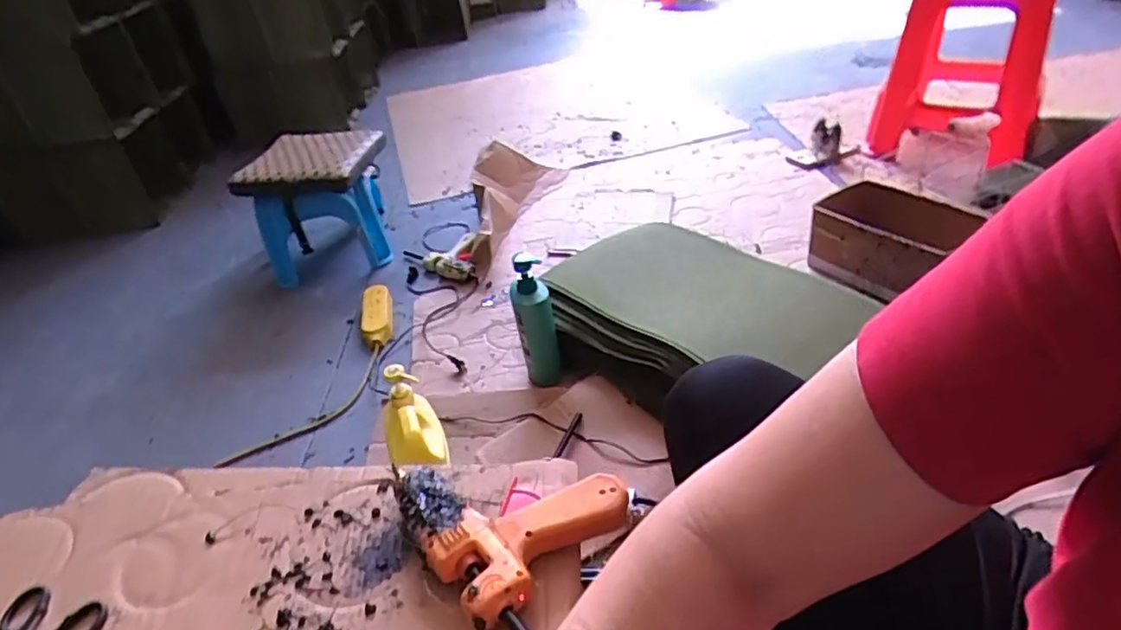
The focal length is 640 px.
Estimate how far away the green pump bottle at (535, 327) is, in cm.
112.5
